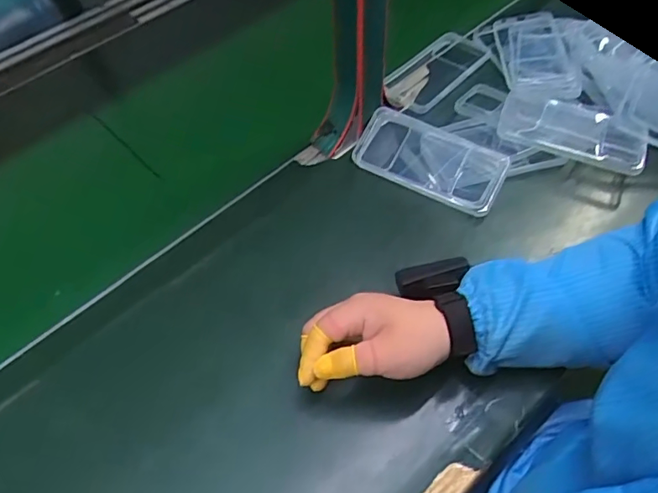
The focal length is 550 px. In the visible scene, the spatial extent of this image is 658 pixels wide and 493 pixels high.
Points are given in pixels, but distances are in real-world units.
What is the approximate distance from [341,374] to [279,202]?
27.5 cm

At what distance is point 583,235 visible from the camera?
26.37 inches

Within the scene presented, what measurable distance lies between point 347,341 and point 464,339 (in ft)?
0.339

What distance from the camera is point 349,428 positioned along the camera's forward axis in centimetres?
52.0

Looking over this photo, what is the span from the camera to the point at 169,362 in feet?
1.801

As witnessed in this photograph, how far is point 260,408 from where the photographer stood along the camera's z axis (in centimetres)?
53.2

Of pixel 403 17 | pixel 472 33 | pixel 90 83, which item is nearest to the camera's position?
pixel 472 33

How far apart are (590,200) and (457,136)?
0.592 ft

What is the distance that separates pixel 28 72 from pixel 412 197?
725mm

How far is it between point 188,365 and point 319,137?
339 mm

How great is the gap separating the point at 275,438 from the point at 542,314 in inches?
10.60

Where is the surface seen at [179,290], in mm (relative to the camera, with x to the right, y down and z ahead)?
(-164, 48, 597)

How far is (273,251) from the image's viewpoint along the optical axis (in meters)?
0.642

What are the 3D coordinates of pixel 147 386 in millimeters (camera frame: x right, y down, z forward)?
(-177, 136, 533)

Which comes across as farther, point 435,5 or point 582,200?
point 435,5

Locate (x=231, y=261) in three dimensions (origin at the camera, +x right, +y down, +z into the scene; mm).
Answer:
(-112, 17, 625)

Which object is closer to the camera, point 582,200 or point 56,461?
point 56,461

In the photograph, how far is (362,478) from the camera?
0.486 meters

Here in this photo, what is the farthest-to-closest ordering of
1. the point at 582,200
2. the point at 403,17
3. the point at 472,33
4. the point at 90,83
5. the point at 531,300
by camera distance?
the point at 90,83
the point at 403,17
the point at 472,33
the point at 582,200
the point at 531,300

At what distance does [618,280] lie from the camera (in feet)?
1.593

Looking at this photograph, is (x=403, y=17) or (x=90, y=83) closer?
(x=403, y=17)

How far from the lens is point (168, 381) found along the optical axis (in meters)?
0.537

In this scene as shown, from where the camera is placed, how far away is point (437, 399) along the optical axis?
52.2cm
